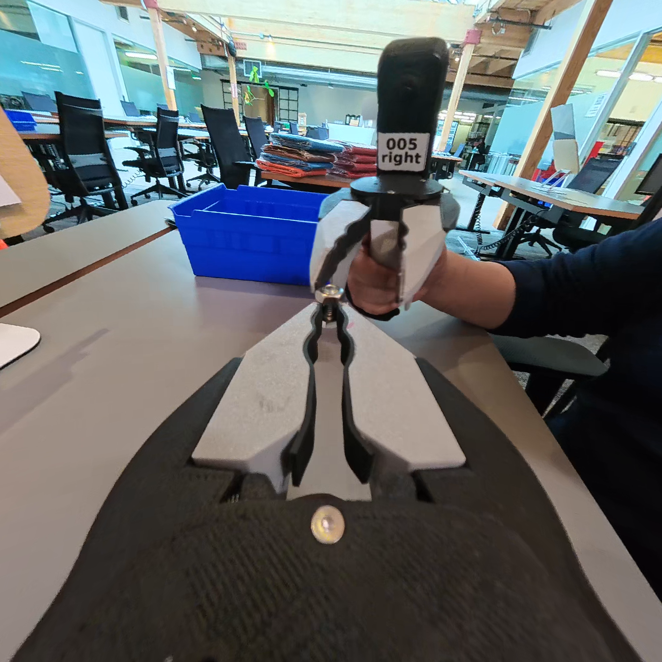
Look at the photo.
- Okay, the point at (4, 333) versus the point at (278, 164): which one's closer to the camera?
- the point at (4, 333)
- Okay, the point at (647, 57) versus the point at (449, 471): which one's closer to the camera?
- the point at (449, 471)
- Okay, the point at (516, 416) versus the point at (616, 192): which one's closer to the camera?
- the point at (516, 416)
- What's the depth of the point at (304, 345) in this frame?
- 4.0 inches
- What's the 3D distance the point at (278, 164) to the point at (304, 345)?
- 72.3 inches
